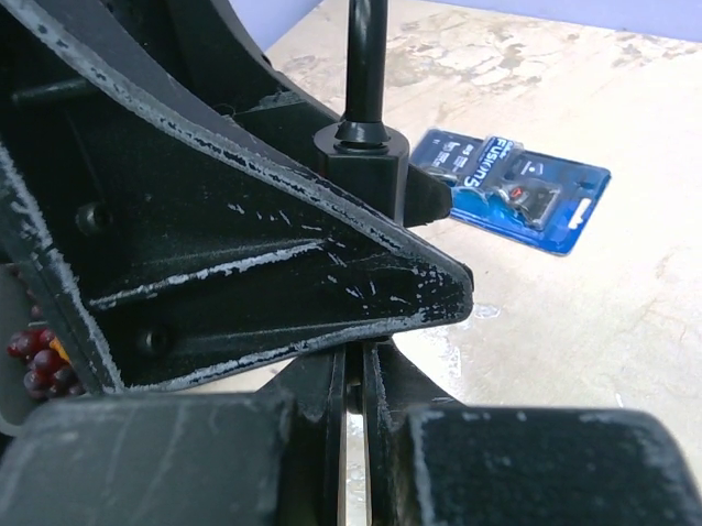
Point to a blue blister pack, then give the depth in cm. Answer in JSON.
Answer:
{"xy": [516, 187], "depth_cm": 40.1}

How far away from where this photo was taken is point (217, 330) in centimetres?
10.2

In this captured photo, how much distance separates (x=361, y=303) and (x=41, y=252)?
0.07 metres

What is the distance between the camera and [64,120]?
0.272 feet

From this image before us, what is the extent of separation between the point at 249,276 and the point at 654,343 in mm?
328

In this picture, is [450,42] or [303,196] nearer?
[303,196]

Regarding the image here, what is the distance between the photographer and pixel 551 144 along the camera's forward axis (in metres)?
0.43

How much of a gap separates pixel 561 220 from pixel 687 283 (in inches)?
4.16

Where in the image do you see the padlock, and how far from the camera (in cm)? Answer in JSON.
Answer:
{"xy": [361, 164], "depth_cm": 9.3}

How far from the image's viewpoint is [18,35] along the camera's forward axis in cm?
7.5

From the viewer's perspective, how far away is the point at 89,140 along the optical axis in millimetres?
85

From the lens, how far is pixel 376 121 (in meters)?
0.10

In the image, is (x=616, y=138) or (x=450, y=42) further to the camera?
(x=450, y=42)

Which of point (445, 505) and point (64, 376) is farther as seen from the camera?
point (64, 376)

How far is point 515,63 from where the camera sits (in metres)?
0.51

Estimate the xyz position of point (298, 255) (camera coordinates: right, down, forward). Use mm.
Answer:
(-11, -2, 95)

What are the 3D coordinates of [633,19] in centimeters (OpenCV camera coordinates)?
(31.2, -26.9, 47.0)

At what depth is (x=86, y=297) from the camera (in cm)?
9.1

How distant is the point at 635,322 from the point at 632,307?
13 mm
